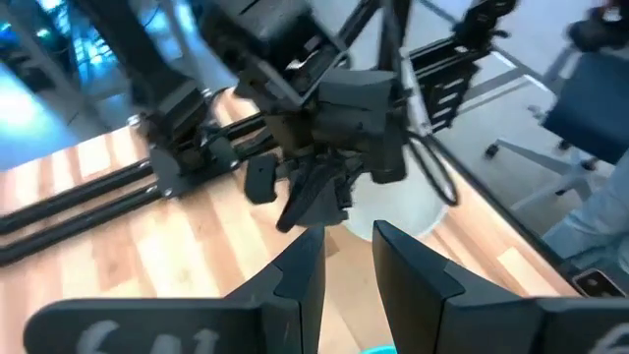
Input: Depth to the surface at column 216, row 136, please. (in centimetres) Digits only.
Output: 51.7
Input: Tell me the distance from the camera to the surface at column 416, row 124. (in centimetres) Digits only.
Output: 55.6
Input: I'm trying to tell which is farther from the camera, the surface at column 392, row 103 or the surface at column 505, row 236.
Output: surface at column 505, row 236
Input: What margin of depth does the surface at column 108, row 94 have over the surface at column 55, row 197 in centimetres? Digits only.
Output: 122.2
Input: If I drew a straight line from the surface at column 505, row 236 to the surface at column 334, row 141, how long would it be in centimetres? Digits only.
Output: 33.1
